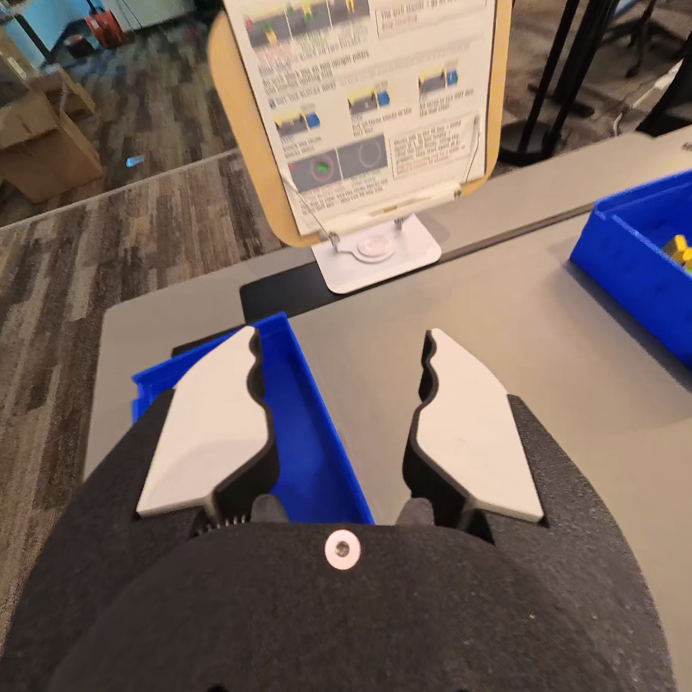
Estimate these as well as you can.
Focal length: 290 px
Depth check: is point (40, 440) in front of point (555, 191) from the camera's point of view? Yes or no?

no

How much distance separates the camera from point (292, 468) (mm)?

roughly 389 millimeters

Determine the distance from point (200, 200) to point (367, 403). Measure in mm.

roughly 2252 millimeters

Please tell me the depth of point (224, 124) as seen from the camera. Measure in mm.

roughly 2643 millimeters

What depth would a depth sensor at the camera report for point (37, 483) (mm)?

roughly 1189 millimeters

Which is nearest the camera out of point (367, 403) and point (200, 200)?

point (367, 403)

